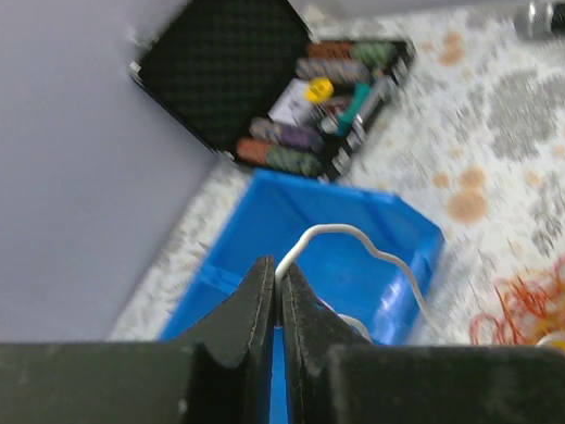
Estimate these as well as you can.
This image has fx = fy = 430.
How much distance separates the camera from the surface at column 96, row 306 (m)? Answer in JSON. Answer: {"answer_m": 0.682}
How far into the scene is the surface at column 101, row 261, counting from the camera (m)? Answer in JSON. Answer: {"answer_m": 0.675}
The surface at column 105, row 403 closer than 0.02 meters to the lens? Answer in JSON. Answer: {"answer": false}
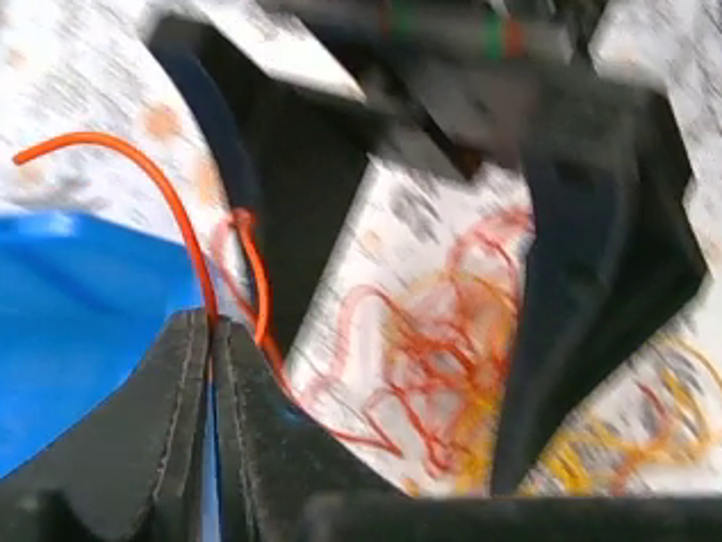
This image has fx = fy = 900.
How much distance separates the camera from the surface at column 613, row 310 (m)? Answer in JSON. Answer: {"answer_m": 0.227}
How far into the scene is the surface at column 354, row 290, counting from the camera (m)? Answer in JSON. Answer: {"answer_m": 0.429}
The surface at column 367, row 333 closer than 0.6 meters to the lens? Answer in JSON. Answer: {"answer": true}
